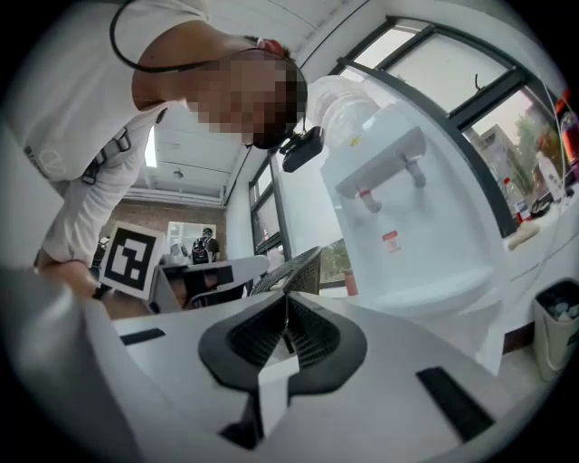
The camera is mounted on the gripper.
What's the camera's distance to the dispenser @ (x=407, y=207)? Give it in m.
Around 0.229 m
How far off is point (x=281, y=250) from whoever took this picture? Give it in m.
Around 1.816 m
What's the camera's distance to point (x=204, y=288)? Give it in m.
Around 0.121 m
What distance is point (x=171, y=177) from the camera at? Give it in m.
Around 2.339 m
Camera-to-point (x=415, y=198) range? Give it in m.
Around 0.215 m
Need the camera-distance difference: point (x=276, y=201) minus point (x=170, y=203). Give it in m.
Around -0.785 m
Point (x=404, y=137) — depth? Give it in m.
Around 0.197 m
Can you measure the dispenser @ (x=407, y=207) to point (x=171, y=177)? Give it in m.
Around 3.712 m
